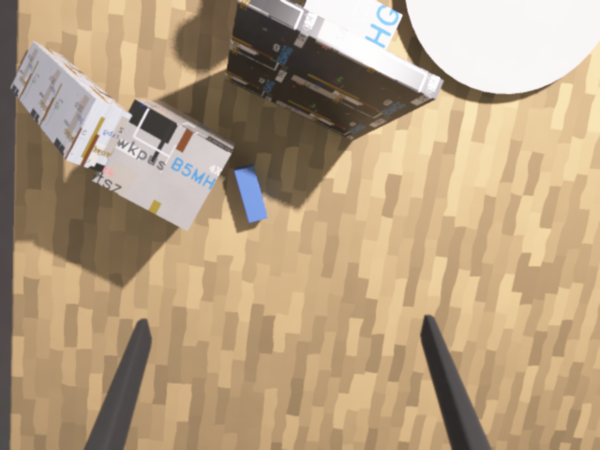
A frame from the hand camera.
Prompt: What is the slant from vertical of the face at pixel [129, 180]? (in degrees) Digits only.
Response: 90

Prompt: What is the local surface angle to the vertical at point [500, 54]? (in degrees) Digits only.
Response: 88

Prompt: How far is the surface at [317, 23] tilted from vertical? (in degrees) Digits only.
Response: 77

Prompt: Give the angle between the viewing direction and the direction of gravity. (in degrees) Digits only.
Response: 14

